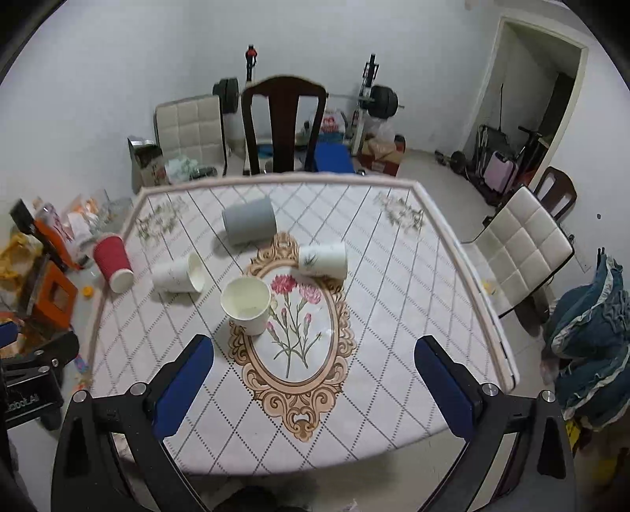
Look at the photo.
The grey cup at column 252, row 221 lies at roughly forty-six centimetres from the camera.
The estimated distance from the white cup at column 182, row 274 to the grey cup at column 252, row 221 is seventeen centimetres.
The true width of the grey cup at column 252, row 221 is ten centimetres.
The distance between the lens and the white cup at column 182, row 274 is thirty-seven centimetres.
